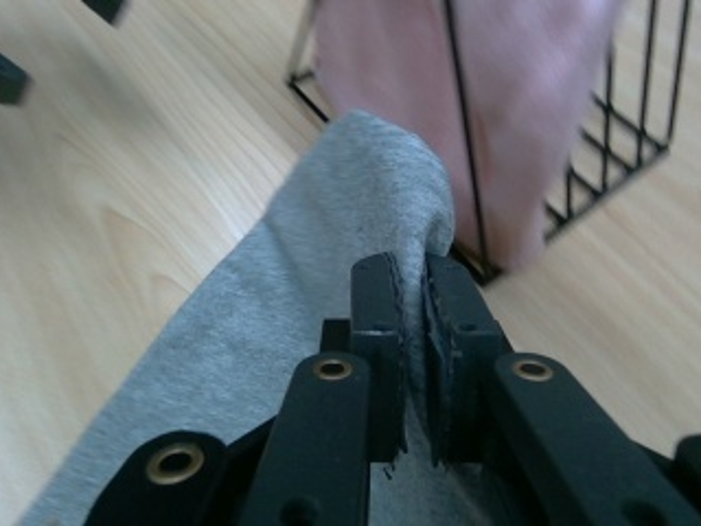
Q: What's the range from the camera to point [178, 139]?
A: about 0.300 m
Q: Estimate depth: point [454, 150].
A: about 0.209 m
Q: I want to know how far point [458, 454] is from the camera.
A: about 0.076 m
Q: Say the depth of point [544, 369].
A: about 0.069 m
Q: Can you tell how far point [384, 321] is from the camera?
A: about 0.081 m
